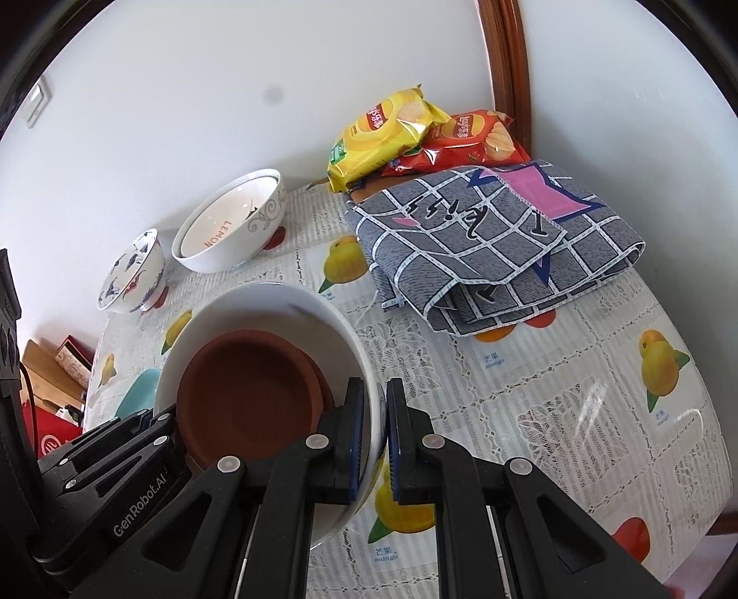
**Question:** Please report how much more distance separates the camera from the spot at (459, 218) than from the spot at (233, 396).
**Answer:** 13.8 cm

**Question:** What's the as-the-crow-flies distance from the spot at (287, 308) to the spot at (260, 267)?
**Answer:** 25.1 cm

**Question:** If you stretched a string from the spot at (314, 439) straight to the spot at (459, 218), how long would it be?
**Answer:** 24.5 cm

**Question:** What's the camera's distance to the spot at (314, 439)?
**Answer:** 7.7 cm

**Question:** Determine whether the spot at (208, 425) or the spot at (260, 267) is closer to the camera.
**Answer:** The spot at (208, 425)

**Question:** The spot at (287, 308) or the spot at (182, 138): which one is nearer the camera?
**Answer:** The spot at (287, 308)

